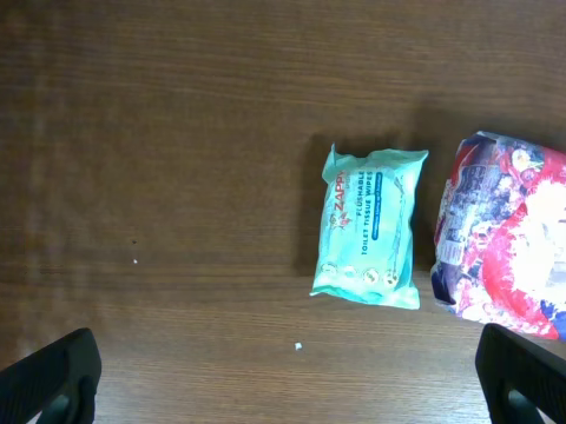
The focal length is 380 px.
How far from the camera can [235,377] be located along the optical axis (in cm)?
32.3

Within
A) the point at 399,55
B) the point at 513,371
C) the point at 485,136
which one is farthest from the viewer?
the point at 399,55

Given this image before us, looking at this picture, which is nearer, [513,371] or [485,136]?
[513,371]

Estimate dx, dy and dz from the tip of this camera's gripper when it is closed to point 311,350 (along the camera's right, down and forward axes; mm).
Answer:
(23, 83, 227)

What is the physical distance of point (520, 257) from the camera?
0.257 m

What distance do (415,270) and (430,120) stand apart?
0.414 feet

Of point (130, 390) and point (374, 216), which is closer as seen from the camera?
point (374, 216)

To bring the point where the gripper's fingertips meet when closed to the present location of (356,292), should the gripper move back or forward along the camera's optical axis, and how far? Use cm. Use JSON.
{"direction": "forward", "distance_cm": 19.4}

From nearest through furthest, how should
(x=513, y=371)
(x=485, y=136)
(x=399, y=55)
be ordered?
(x=513, y=371) → (x=485, y=136) → (x=399, y=55)

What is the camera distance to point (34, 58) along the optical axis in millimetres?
319

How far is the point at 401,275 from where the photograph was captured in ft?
0.927

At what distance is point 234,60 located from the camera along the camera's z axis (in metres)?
0.318

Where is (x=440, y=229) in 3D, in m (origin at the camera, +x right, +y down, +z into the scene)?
(0.118, 0.013, 0.283)

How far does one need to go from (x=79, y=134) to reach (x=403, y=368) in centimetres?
33.6

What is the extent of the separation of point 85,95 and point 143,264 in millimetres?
148

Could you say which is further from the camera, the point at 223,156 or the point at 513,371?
the point at 223,156

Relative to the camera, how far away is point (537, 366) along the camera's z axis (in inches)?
2.85

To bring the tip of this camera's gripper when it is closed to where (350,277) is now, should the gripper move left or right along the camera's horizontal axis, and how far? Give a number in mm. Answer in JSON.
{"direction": "right", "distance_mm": 49}

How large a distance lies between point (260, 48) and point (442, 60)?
0.501ft

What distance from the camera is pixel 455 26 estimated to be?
1.032 feet

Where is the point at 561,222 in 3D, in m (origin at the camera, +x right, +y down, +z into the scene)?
(0.191, 0.007, 0.256)

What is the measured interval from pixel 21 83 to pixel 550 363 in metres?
0.390

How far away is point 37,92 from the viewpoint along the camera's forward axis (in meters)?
0.320

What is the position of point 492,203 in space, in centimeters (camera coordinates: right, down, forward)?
(14.4, -0.6, 25.8)

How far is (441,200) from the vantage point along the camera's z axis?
12.52 inches

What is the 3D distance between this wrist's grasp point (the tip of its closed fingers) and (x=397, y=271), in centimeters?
20.4

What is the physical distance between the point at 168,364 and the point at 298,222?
163 mm
